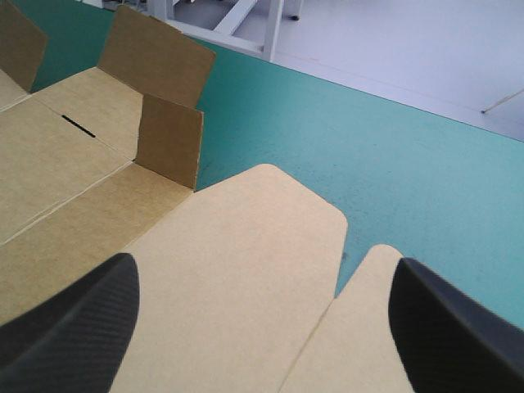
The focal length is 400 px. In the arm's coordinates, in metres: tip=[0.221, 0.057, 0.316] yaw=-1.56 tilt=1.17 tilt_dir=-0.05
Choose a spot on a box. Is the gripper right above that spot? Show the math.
Box: pixel (228, 270)
Where the gripper would land: below the image
Offset right in the image ≈ 0.004 m
Offset up in the image ≈ 0.154 m
Image right, in the arm's axes = (cos(yaw), sin(yaw)) = (cos(-1.56), sin(-1.56)) = (0.011, -1.000)
Image up, in the arm's axes = (-sin(yaw), cos(yaw)) = (1.000, 0.011)
Move = offset right * image right + offset up * image up = 0.004 * (0.011, -1.000) + 0.154 * (1.000, 0.011) = (0.154, -0.002) m
Target = tip + move = (0.221, 0.057) + (0.154, -0.002) = (0.375, 0.055) m
Length of the move = sqrt(0.154^2 + (-0.002)^2) = 0.154 m
Lined up (within 0.02 m)? 0.154 >= 0.02, so no
